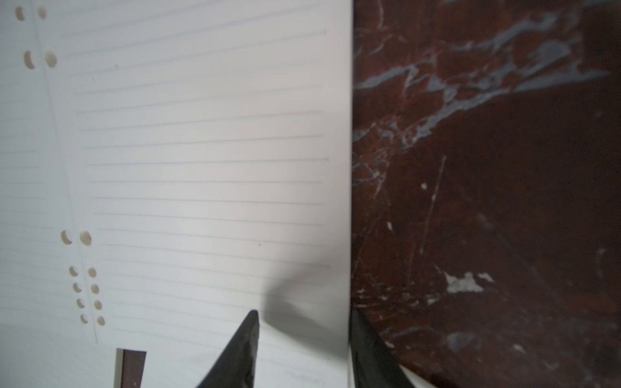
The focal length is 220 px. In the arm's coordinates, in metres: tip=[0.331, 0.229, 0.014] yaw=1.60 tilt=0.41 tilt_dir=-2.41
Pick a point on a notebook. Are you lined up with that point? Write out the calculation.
Notebook: at (175, 116)
Where the gripper would land: (308, 312)
Gap right in the image: about -0.057 m
Gap up in the image: about 0.082 m
Image right, in the arm's axes = (cos(yaw), sin(yaw)) = (cos(1.60), sin(1.60)) = (-0.029, 1.000)
Image up, in the arm's axes = (-sin(yaw), cos(yaw)) = (-1.000, -0.029)
Move = gap right * image right + gap up * image up = -0.057 * (-0.029, 1.000) + 0.082 * (-1.000, -0.029) = (-0.080, -0.059) m
Target = tip + move = (0.331, 0.229) + (-0.080, -0.059) = (0.251, 0.170) m
Distance to move = sqrt((-0.080)^2 + (-0.059)^2) = 0.099 m
Lined up (within 0.02 m)? 0.099 >= 0.02, so no
